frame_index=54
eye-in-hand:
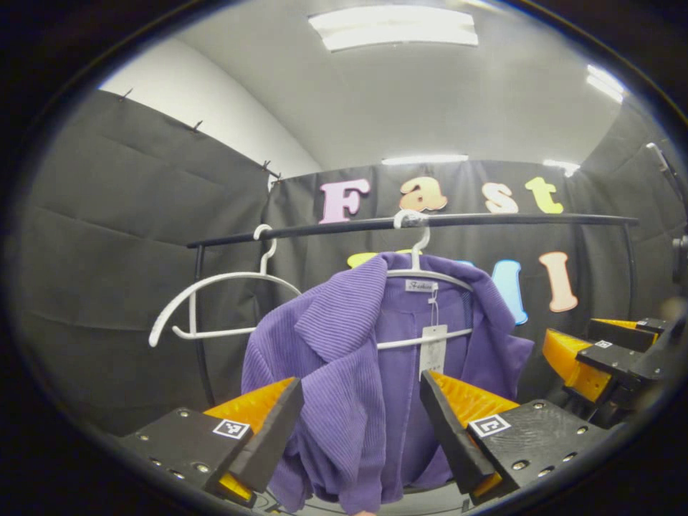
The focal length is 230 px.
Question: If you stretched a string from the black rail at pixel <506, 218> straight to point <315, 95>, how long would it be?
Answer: 232.5 cm

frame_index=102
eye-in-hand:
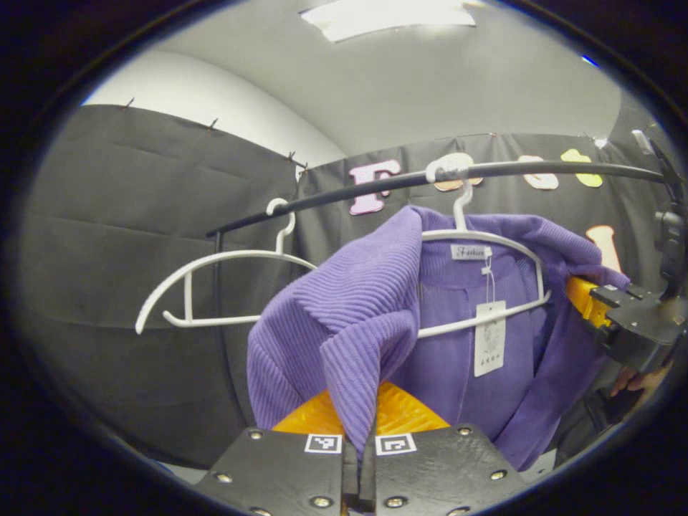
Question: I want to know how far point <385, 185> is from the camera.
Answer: 26.8 cm

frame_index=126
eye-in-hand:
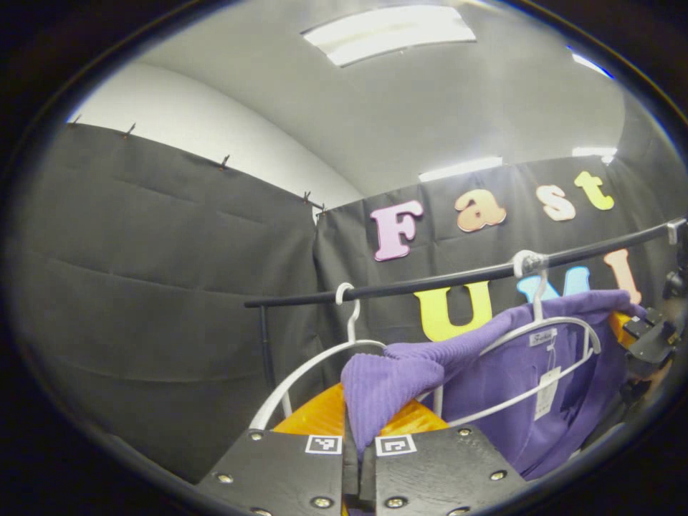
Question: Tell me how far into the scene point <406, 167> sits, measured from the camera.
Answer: 255.4 cm

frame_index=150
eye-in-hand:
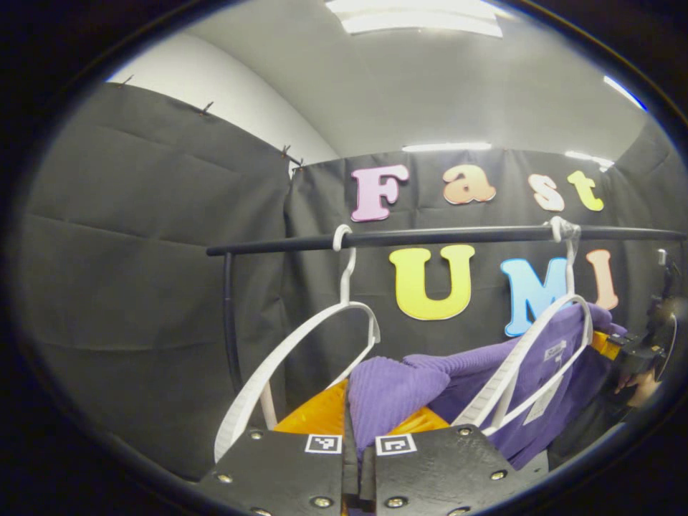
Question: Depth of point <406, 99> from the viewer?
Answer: 166.9 cm

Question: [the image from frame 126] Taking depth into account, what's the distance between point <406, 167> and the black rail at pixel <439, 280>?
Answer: 271.0 cm

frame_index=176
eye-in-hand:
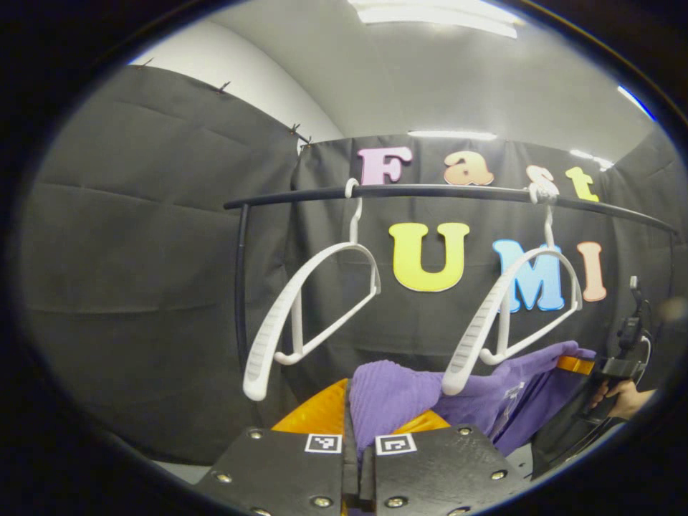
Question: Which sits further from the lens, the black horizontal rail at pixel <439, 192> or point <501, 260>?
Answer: point <501, 260>

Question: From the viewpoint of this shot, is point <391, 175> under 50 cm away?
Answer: no

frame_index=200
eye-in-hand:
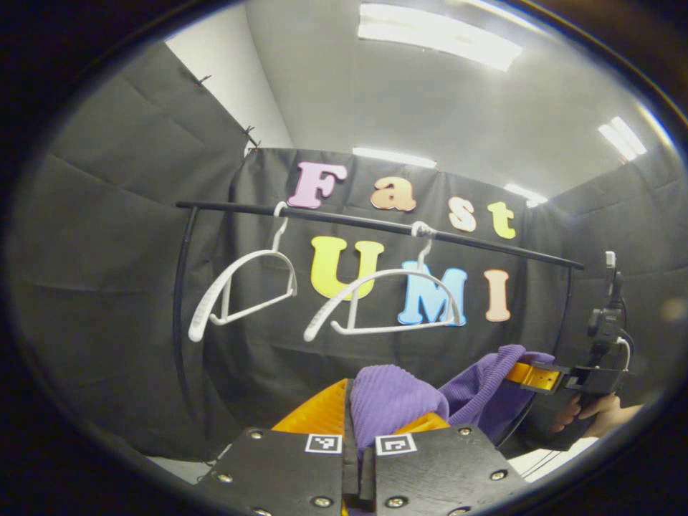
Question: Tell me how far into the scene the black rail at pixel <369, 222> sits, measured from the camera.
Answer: 38.3 cm

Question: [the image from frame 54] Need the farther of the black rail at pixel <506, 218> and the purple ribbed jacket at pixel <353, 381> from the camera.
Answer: the black rail

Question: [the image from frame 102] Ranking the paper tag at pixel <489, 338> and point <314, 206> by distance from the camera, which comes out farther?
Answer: point <314, 206>

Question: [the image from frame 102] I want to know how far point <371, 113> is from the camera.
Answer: 204.5 cm

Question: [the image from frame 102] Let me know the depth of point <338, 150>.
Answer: 247.2 cm

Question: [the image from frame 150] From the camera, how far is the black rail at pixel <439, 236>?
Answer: 20.7 cm

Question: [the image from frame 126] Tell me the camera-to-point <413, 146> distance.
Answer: 219.0 cm

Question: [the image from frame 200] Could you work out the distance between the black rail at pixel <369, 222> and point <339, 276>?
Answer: 67.0 cm

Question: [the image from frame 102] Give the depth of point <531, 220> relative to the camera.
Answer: 20.8 cm

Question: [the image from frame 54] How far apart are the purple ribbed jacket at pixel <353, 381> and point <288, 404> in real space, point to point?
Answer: 10.1 cm

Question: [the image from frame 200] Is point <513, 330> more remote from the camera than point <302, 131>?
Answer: no

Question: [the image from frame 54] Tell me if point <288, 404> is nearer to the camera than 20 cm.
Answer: yes

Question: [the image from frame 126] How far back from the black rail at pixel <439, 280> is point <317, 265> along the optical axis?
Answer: 103.7 cm

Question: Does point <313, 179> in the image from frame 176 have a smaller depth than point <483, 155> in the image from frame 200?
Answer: yes

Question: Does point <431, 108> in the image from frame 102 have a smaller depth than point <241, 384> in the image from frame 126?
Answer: no

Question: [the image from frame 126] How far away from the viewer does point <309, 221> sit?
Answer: 143.4 cm

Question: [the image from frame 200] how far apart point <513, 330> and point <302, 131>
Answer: 308.1 cm

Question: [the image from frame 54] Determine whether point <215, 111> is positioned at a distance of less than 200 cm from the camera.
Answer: yes

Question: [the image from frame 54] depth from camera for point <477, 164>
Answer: 102.8 cm

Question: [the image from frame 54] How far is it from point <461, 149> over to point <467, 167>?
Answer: 166.0 cm

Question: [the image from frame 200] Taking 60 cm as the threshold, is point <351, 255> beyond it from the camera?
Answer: yes

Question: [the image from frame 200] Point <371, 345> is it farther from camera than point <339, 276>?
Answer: no

